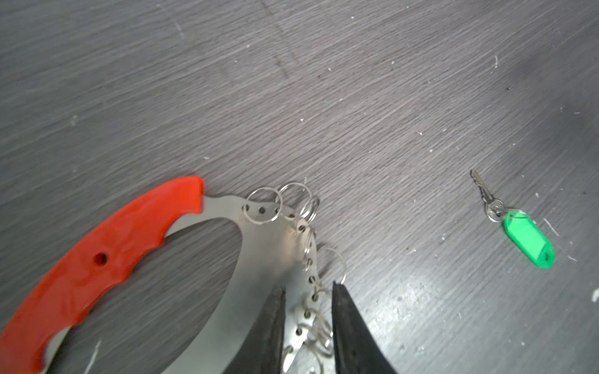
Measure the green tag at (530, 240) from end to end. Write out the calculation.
Real span ~ 5.1 cm
Edges: (507, 213), (552, 265)
Apparent span = sqrt((552 - 507)**2 + (265 - 213)**2) = 69 px
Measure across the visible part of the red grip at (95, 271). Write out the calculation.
Real span ~ 2.7 cm
Edges: (72, 248), (111, 287)
Apparent span = sqrt((111 - 72)**2 + (287 - 248)**2) = 55 px
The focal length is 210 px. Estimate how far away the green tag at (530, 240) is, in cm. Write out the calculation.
Distance = focal length * real span / apparent span = 210 * 5.1 / 69 = 15.5 cm
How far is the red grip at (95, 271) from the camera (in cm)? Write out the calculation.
Distance = focal length * real span / apparent span = 210 * 2.7 / 55 = 10.3 cm
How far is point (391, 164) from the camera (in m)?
0.15
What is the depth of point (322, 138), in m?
0.15
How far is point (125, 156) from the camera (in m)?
0.12
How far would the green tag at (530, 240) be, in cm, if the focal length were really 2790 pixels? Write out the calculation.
Distance = focal length * real span / apparent span = 2790 * 5.1 / 69 = 206.2 cm
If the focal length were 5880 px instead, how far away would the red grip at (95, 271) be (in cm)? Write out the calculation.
Distance = focal length * real span / apparent span = 5880 * 2.7 / 55 = 288.7 cm
